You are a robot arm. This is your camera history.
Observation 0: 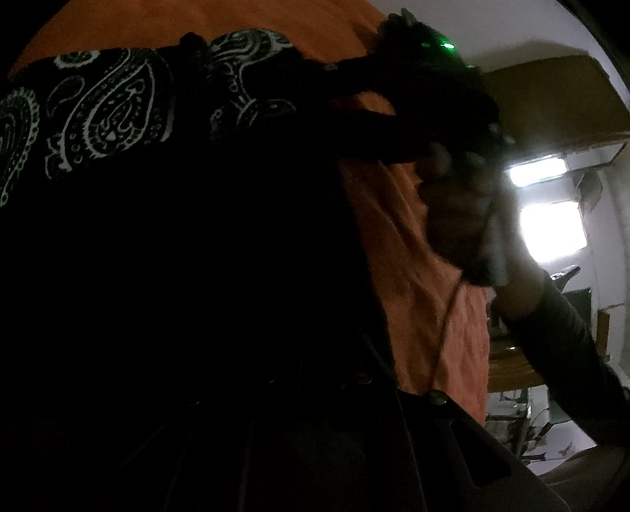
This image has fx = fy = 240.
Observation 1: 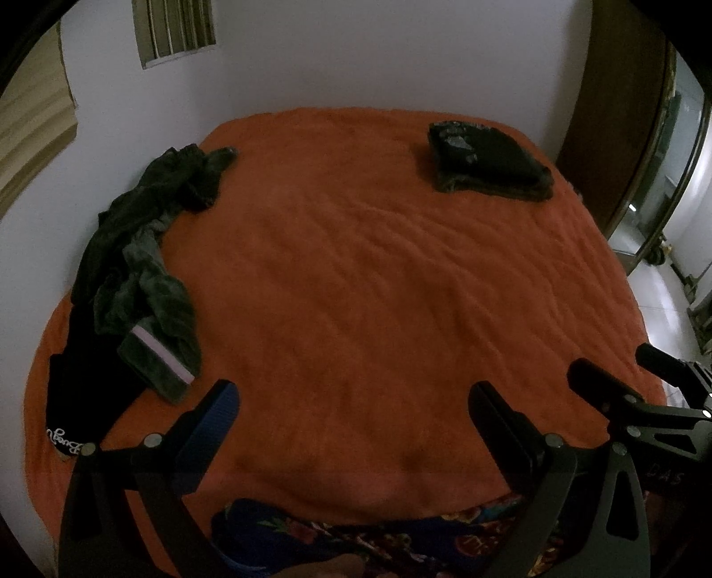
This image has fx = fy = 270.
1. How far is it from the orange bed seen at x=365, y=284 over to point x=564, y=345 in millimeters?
Roughly 370 mm
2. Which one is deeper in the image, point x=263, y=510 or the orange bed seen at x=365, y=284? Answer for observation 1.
The orange bed seen at x=365, y=284
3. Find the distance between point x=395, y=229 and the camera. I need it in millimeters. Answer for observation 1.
Roughly 509 mm
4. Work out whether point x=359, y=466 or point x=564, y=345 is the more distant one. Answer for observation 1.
Point x=564, y=345
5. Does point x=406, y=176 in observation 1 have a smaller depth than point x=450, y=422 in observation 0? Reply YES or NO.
NO
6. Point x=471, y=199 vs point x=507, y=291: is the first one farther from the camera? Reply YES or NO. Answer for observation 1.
YES
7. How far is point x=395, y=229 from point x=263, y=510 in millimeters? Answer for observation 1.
Roughly 500 mm
